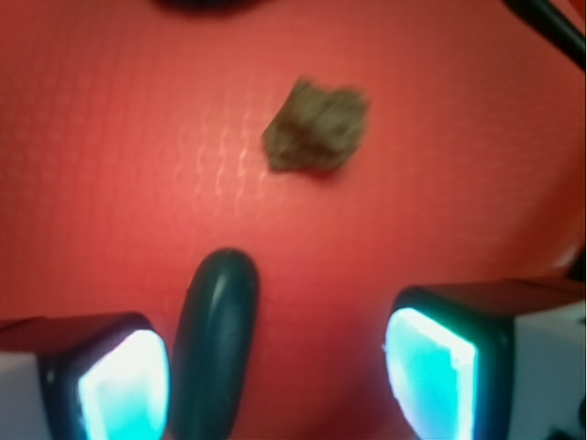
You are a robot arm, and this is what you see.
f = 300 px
Prompt: Checking: how far is the pickle at <216, 344> from my camera right now? If it isn't there, say "n/a".
Response: Approximately 9.7 cm

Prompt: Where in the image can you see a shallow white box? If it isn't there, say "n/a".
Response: n/a

Prompt: distance camera the spot at <87, 60>
Response: Approximately 12.4 cm

